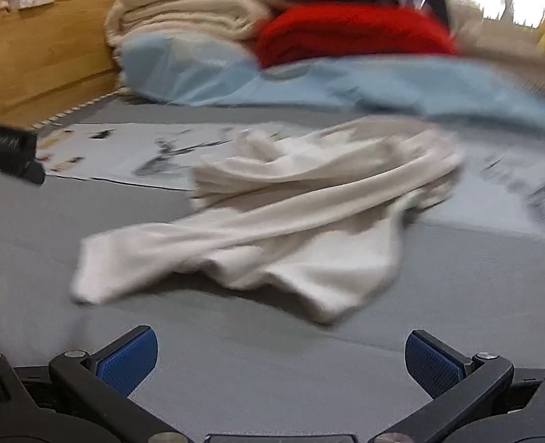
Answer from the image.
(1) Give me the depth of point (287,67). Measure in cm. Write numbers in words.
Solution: one hundred centimetres
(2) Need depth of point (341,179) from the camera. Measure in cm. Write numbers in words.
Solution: forty-one centimetres
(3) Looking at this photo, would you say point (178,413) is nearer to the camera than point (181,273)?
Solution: yes
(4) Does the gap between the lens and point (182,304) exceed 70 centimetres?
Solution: no
